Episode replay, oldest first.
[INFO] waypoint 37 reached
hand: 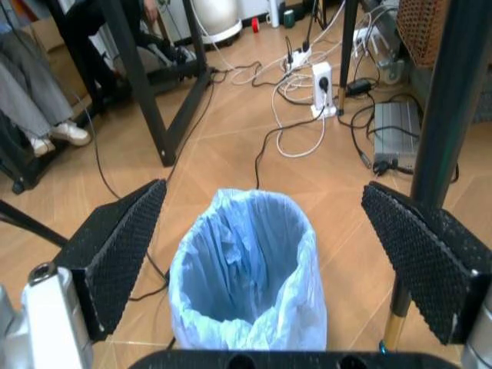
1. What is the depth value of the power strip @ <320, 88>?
The depth of the power strip @ <320, 88> is 1.01m.
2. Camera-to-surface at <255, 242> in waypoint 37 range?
The picture puts the surface at <255, 242> in waypoint 37 at a depth of 0.50m.
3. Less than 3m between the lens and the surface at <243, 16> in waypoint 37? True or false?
True
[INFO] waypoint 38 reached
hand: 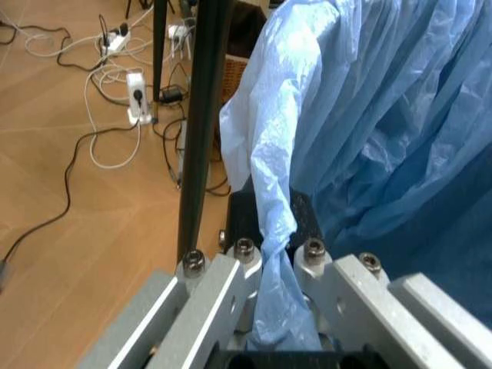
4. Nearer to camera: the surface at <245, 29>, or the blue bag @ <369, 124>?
Measured from the camera, the closer of the surface at <245, 29> and the blue bag @ <369, 124> is the blue bag @ <369, 124>.
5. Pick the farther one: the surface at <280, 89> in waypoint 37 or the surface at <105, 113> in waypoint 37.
Comparing the surface at <105, 113> in waypoint 37 and the surface at <280, 89> in waypoint 37, the more distant object is the surface at <105, 113> in waypoint 37.
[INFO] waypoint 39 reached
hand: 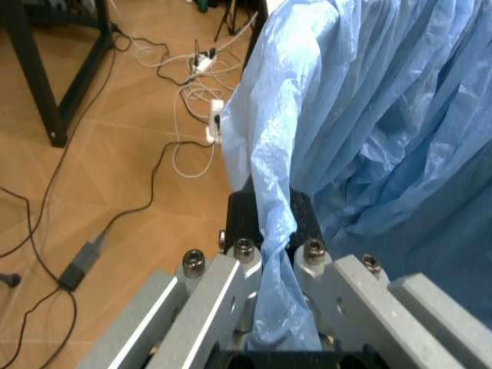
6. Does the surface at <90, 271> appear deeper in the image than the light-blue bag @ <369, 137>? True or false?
True
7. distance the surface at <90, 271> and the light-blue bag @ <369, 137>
The distance of the surface at <90, 271> from the light-blue bag @ <369, 137> is about 0.96m.
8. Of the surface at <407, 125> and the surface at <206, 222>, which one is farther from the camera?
Out of the surface at <206, 222> and the surface at <407, 125>, the one further from the camera is the surface at <206, 222>.
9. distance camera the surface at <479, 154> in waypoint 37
The camera sees the surface at <479, 154> in waypoint 37 at a depth of 0.73m.
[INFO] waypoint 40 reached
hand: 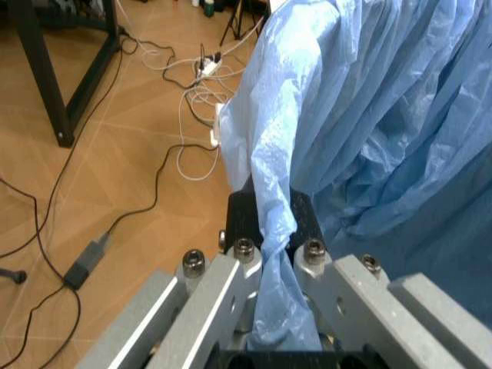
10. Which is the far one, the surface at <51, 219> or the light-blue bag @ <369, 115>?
Between the surface at <51, 219> and the light-blue bag @ <369, 115>, the more distant from the lens is the surface at <51, 219>.
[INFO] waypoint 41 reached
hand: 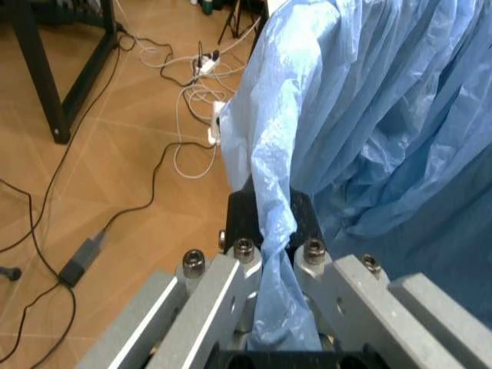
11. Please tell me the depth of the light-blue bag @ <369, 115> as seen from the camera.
Seen from the camera, the light-blue bag @ <369, 115> lies at a depth of 0.16m.
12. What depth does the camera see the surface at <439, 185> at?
The estimated depth of the surface at <439, 185> from the camera is 0.17m.
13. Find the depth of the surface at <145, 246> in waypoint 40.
The range from the camera to the surface at <145, 246> in waypoint 40 is 0.96m.
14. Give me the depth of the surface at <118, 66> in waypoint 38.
The surface at <118, 66> in waypoint 38 appears at a camera distance of 1.34m.
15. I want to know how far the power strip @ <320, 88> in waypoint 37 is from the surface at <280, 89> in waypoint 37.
The power strip @ <320, 88> in waypoint 37 and the surface at <280, 89> in waypoint 37 sit about 0.36m from each other.
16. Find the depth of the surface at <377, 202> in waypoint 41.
The scene depth at the surface at <377, 202> in waypoint 41 is 0.19m.
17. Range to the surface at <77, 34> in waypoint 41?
From the lens, the surface at <77, 34> in waypoint 41 is about 1.56m away.
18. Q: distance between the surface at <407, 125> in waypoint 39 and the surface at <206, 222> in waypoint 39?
The actual distance between the surface at <407, 125> in waypoint 39 and the surface at <206, 222> in waypoint 39 is close to 0.94m.
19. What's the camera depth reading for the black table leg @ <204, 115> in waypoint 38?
The black table leg @ <204, 115> in waypoint 38 is at a depth of 0.37m.
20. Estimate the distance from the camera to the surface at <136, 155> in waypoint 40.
By my estimate, the surface at <136, 155> in waypoint 40 is 1.18m from the camera.
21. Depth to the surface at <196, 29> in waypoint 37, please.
The surface at <196, 29> in waypoint 37 is at a depth of 1.47m.
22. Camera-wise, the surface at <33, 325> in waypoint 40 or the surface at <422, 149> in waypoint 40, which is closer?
Between the surface at <33, 325> in waypoint 40 and the surface at <422, 149> in waypoint 40, the one more in the foreground is the surface at <422, 149> in waypoint 40.
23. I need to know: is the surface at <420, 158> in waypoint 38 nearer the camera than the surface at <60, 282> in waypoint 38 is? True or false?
True
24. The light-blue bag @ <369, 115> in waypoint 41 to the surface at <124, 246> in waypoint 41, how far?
The direct distance between the light-blue bag @ <369, 115> in waypoint 41 and the surface at <124, 246> in waypoint 41 works out to 0.96m.
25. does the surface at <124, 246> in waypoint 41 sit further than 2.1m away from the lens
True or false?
False
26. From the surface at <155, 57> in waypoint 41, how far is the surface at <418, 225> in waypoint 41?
The surface at <155, 57> in waypoint 41 and the surface at <418, 225> in waypoint 41 sit about 1.72m from each other.
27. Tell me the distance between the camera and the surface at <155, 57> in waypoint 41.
Measured from the camera, the surface at <155, 57> in waypoint 41 is 1.61m away.
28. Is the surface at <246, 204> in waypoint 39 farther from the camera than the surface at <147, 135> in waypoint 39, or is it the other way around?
Measured from the camera, the farther of the surface at <246, 204> in waypoint 39 and the surface at <147, 135> in waypoint 39 is the surface at <147, 135> in waypoint 39.
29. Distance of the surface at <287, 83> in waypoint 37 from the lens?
From the lens, the surface at <287, 83> in waypoint 37 is about 1.37m away.
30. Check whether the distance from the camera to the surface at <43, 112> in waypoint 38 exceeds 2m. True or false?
False
